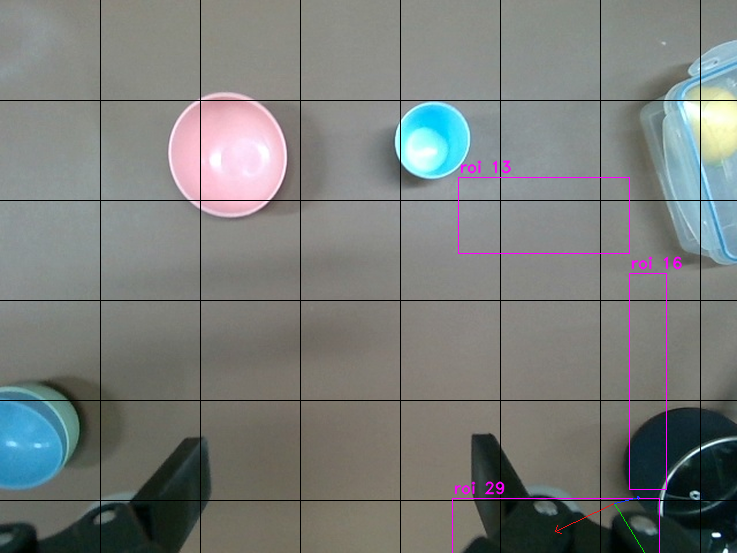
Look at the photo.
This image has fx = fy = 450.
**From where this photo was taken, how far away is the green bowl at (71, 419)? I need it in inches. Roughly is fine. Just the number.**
23

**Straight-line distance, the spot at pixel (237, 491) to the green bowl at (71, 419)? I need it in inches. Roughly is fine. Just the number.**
9

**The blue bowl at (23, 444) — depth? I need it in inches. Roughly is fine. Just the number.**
23

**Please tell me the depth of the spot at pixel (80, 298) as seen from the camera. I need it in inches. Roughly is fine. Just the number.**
23

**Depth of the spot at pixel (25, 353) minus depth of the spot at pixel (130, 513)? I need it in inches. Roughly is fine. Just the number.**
20

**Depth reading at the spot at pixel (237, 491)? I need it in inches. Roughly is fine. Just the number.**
25

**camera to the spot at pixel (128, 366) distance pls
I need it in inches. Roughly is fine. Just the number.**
24

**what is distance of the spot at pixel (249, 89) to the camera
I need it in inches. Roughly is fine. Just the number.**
21

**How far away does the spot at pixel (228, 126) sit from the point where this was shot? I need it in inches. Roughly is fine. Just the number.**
21

